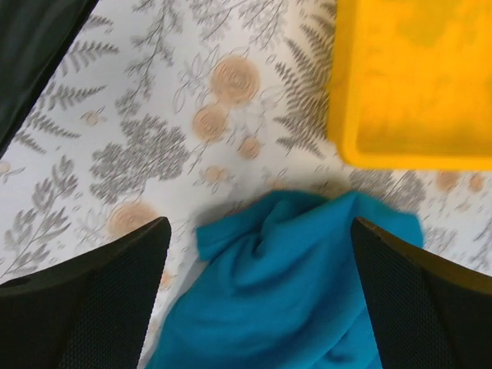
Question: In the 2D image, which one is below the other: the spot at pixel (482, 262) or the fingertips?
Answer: the spot at pixel (482, 262)

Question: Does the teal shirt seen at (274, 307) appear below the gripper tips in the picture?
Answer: yes

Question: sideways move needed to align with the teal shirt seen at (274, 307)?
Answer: right 0.4 inches

